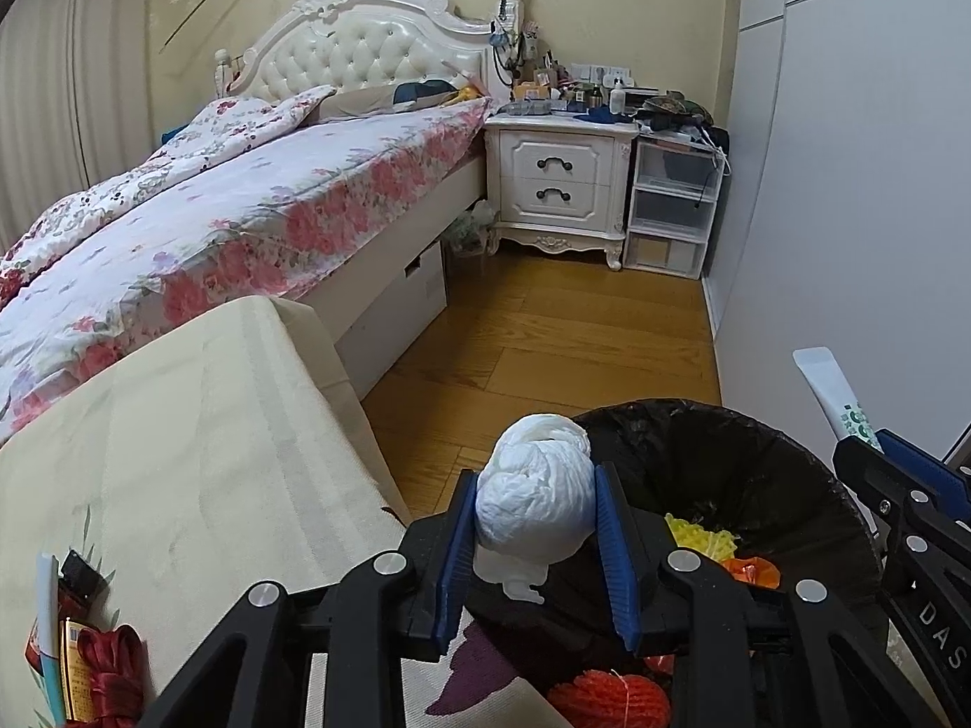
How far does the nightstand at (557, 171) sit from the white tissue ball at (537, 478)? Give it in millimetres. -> Around 1478 mm.
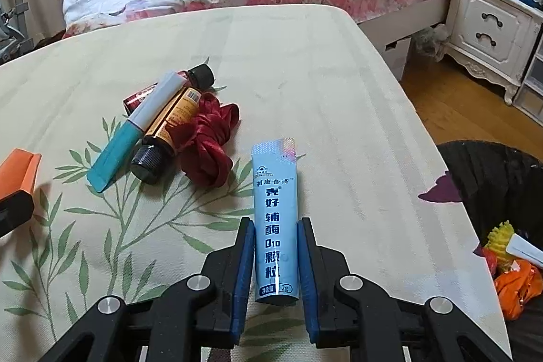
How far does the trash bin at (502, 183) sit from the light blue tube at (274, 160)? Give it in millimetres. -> Around 293 mm.
